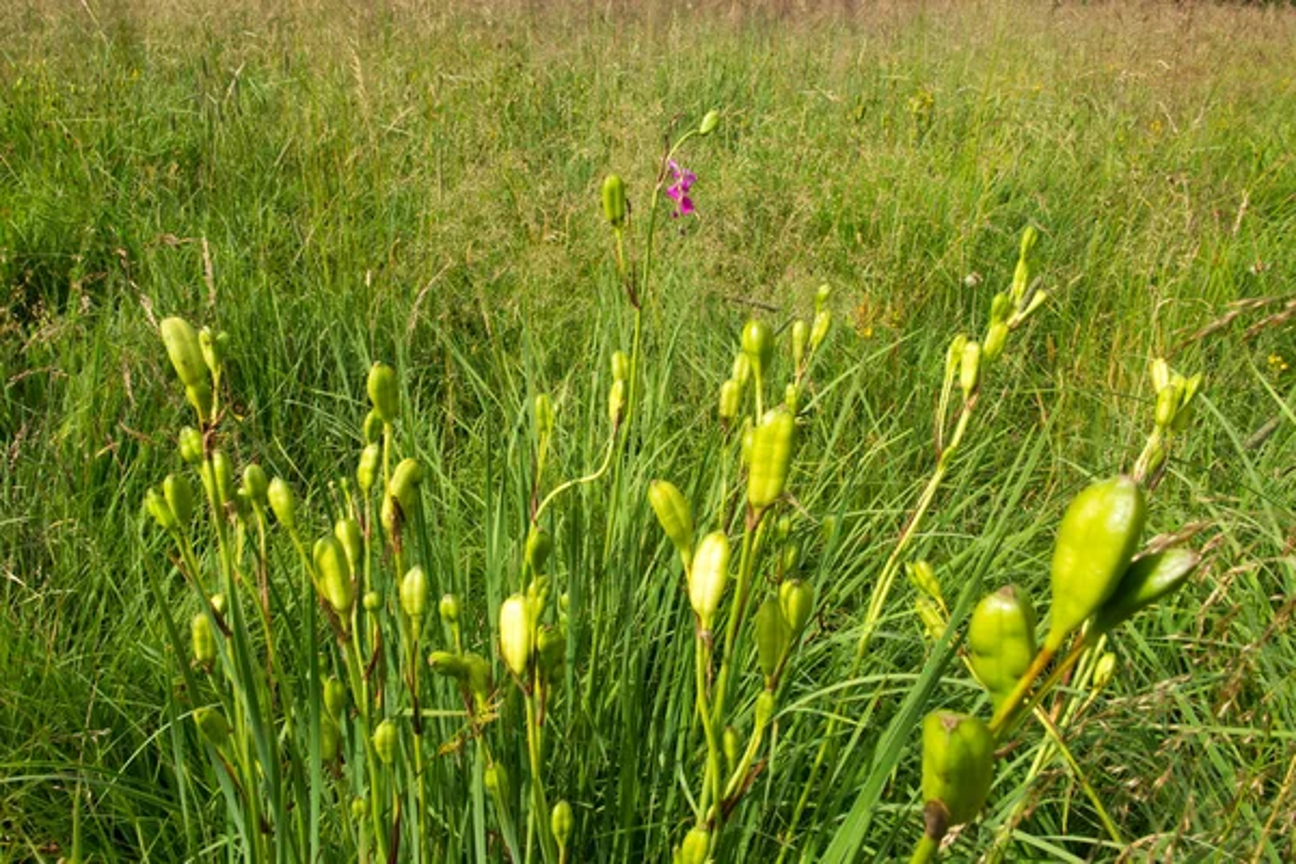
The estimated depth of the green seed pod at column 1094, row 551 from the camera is 285 millimeters.
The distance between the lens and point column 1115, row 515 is 280 millimeters.
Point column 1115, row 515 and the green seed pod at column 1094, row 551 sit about 9 millimeters from each other.
